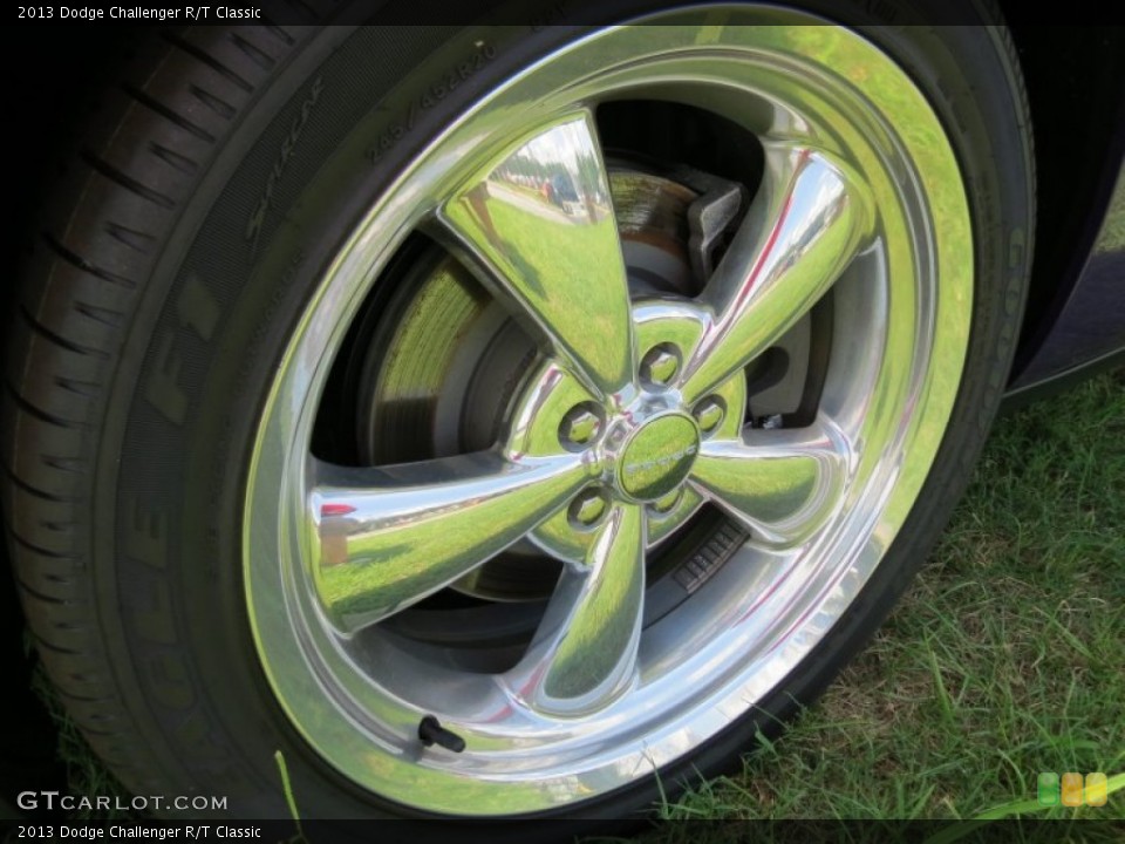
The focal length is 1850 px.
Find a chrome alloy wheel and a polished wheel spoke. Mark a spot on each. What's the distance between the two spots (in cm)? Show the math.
Chrome alloy wheel: at (619, 423), depth: about 112.9 cm
Polished wheel spoke: at (554, 247), depth: about 104.7 cm
Difference across the image: about 10.7 cm
Depth difference = 112.9 - 104.7 = 8.2 cm
Straight-line distance = sqrt(difference across the image^2 + depth difference^2) = sqrt(10.7^2 + 8.2^2) = 13.5 cm
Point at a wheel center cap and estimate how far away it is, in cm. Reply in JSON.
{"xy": [658, 456], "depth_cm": 115.7}
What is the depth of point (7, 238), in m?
1.017
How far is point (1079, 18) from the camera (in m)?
1.221
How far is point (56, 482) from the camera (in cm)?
94.5
